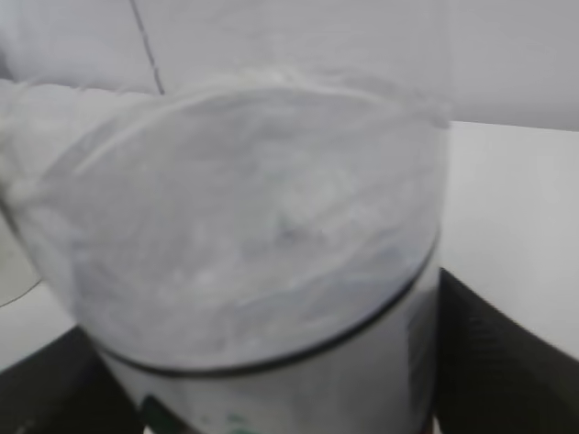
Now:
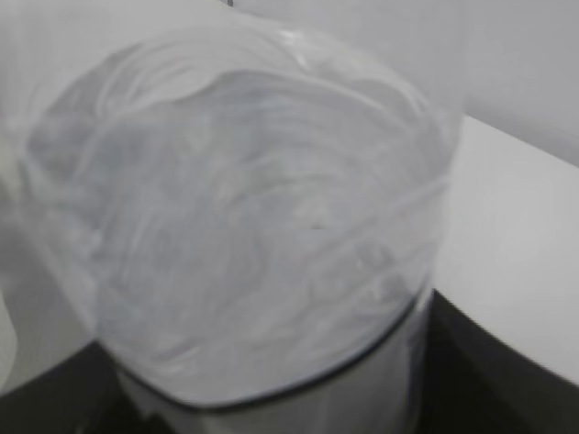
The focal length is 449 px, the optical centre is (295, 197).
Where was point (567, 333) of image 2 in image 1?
[544, 285]
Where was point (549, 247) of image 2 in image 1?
[504, 211]
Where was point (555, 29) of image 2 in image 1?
[444, 21]
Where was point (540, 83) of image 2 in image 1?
[451, 72]
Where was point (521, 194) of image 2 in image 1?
[466, 173]
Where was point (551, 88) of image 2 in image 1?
[463, 74]
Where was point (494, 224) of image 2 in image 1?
[446, 207]
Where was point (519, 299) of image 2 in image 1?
[488, 267]
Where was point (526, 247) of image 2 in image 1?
[482, 218]
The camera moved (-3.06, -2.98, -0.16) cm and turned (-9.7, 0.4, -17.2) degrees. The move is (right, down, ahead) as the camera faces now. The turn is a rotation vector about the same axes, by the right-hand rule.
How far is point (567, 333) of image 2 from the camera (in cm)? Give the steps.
Match in image 1: (544, 285)
Lens distortion: small
Without the rotation = (544, 285) rotated by (9.7, -0.4, 17.2) degrees = (508, 275)
Disparity in x = 508 - 567 = -59 px
Pixels from centre = 508 - 295 = 213 px
Depth = (focal length * move right - pixels from centre * move ahead) / disparity = (449 * (-3.06) - 213 * (-0.16)) / (-59) = (-1373.94 - (-34.08)) / (-59) = -1339.86 / (-59) = 22.7 cm
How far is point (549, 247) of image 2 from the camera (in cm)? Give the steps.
Match in image 1: (504, 211)
Lens distortion: small
Without the rotation = (504, 211) rotated by (9.7, -0.4, 17.2) degrees = (498, 197)
Disparity in x = 498 - 549 = -51 px
Pixels from centre = 498 - 295 = 203 px
Depth = (focal length * move right - pixels from centre * move ahead) / disparity = (449 * (-3.06) - 203 * (-0.16)) / (-51) = (-1373.94 - (-32.48)) / (-51) = -1341.46 / (-51) = 26.3 cm
